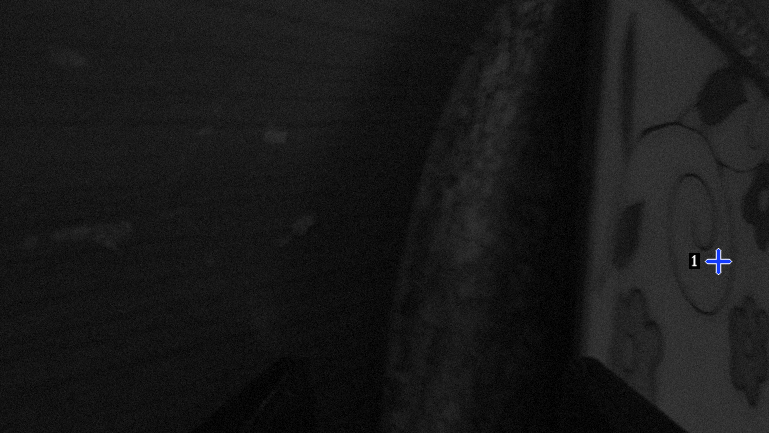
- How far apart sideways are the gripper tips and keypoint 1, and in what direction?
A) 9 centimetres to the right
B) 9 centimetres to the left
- A
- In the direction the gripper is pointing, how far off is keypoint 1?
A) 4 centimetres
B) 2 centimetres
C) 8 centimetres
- C
